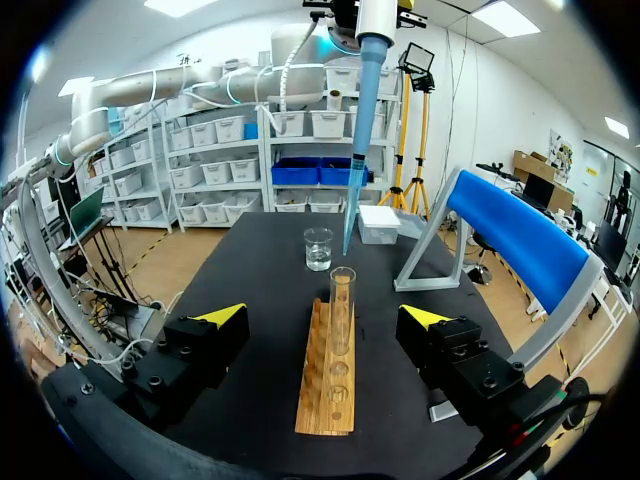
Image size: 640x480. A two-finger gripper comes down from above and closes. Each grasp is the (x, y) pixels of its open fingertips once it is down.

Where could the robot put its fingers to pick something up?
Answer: [[300, 246], [337, 245]]

